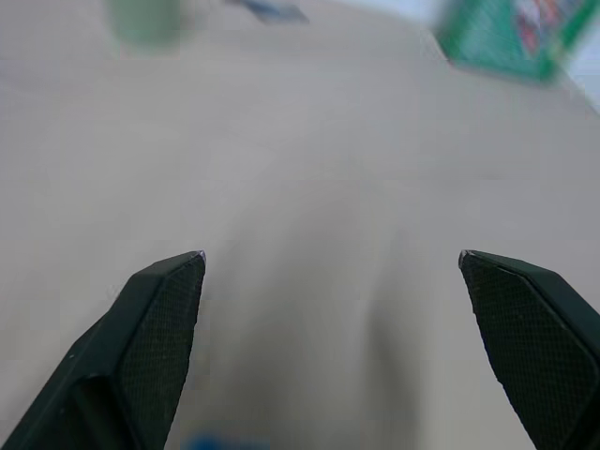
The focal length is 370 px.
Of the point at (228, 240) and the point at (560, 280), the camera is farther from the point at (228, 240).
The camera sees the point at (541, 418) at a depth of 6.8 cm.
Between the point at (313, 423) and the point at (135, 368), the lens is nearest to the point at (135, 368).
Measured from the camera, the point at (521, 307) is 7.3 cm away.
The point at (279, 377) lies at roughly 12.0 cm from the camera.
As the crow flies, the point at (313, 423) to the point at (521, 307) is 7.1 cm.
